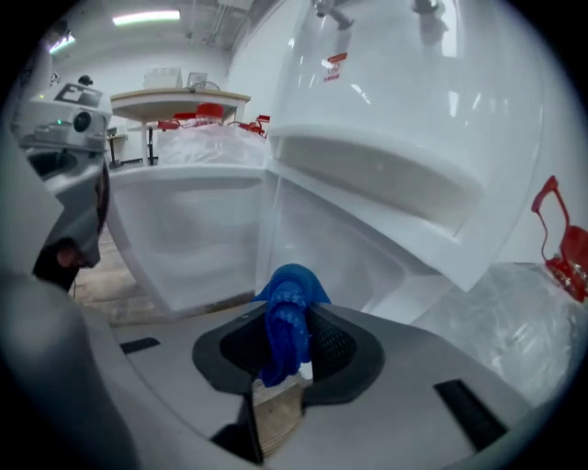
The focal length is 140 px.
**Question:** Please tell me the depth of the blue fabric seen at x=288, y=312 as seen from the camera. Spell it out.
**Answer:** Eight centimetres

**Question:** What's the range from the camera to the point at x=348, y=315? Spell it out.
**Answer:** Seven centimetres

**Question:** Kindly provide the distance between the point at x=266, y=269 and the blue fabric seen at x=288, y=312. Spell it out.
**Answer:** Thirty-one centimetres

**Question:** Depth reading at the point at x=178, y=227? Spell it out.
**Answer:** Twenty centimetres

**Question:** Camera-to-point at x=302, y=184 range? Spell it out.
**Answer:** Fourteen centimetres

